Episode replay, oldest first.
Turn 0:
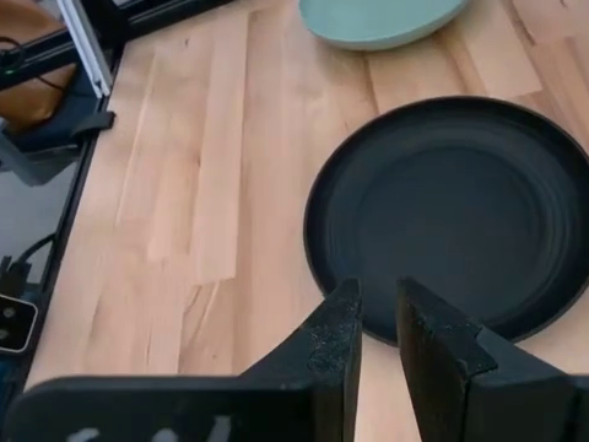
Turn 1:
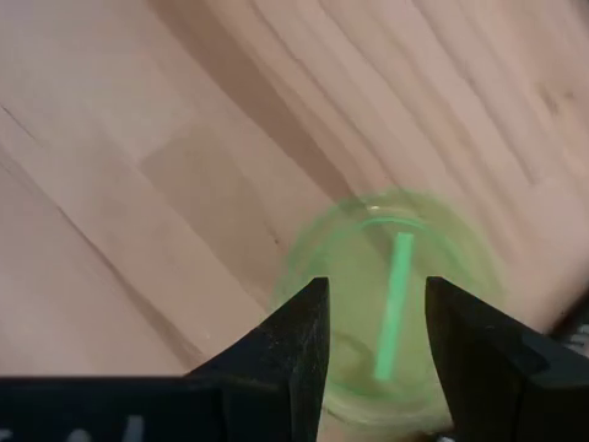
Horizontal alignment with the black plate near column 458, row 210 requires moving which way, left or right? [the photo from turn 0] Right.
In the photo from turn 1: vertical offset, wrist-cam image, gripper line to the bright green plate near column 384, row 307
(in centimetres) 8.9 centimetres down.
